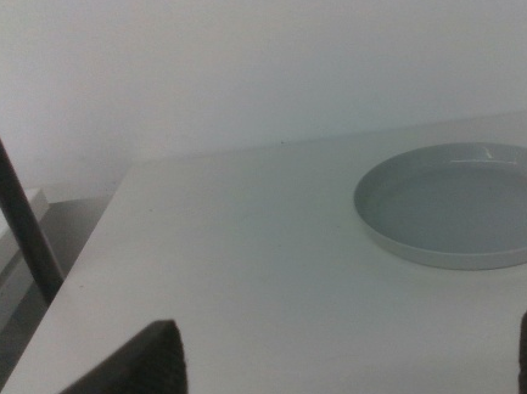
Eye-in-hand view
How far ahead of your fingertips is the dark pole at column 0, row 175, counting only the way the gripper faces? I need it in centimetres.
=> 27.5 centimetres
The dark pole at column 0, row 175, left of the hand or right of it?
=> left
